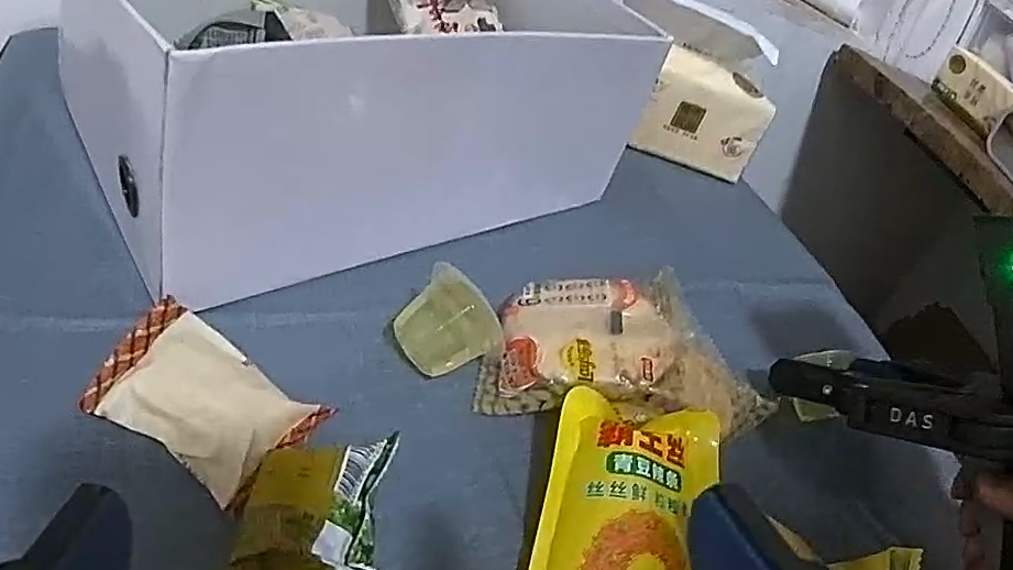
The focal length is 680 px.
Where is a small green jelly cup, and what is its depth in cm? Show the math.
Location: (446, 325)
Edge pixels: (409, 365), (481, 293)
Apparent size = √((481 − 409)² + (365 − 293)²) = 102 px
Physical size ≈ 4.2 cm
Distance = focal length × physical size ÷ apparent size = 680 × 4.2 ÷ 102 = 28.0 cm
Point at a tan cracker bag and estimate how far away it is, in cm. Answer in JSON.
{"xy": [713, 385], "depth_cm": 29.0}
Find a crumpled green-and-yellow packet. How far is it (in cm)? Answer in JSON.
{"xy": [305, 528], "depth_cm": 18.0}
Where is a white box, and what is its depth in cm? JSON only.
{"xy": [382, 149], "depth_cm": 26.7}
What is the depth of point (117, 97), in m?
0.243
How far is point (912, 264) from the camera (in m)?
1.098
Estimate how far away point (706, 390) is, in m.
0.286
